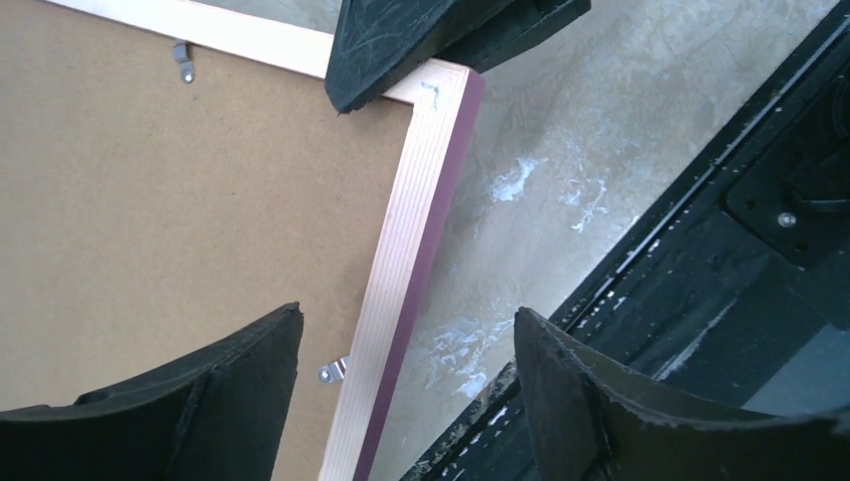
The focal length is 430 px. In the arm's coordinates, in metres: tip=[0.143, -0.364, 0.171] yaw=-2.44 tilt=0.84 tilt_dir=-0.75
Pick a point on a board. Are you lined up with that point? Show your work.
Board: pixel (195, 189)
Spot straight below the gripper: (408, 315)
Offset right in the picture ≈ -0.099 m
Offset up in the picture ≈ 0.048 m
Picture right, in the arm's axes = (cos(yaw), sin(yaw)) = (cos(-2.44), sin(-2.44)) = (-0.764, -0.645)
Picture up, in the arm's axes = (-sin(yaw), cos(yaw)) = (0.645, -0.764)
Move = offset right × picture right + offset up × picture up = -0.099 × (-0.764, -0.645) + 0.048 × (0.645, -0.764) = (0.107, 0.027) m
New position = tip + move = (0.143, -0.364) + (0.107, 0.027) = (0.250, -0.337) m
Length of the move = √(0.107² + 0.027²) = 0.110 m
Lined up (within 0.02 m)? 0.110 ≥ 0.02, so no
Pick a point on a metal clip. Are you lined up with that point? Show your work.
Metal clip: pixel (181, 50)
Spot straight below the gripper: (408, 315)
Offset right in the picture ≈ -0.103 m
Offset up in the picture ≈ 0.107 m
Picture right, in the arm's axes = (cos(yaw), sin(yaw)) = (cos(-2.44), sin(-2.44)) = (-0.764, -0.645)
Picture up, in the arm's axes = (-sin(yaw), cos(yaw)) = (0.645, -0.764)
Move = offset right × picture right + offset up × picture up = -0.103 × (-0.764, -0.645) + 0.107 × (0.645, -0.764) = (0.148, -0.015) m
New position = tip + move = (0.143, -0.364) + (0.148, -0.015) = (0.291, -0.379) m
Length of the move = √(0.148² + (-0.015)²) = 0.149 m
Lined up (within 0.02 m)? 0.149 ≥ 0.02, so no
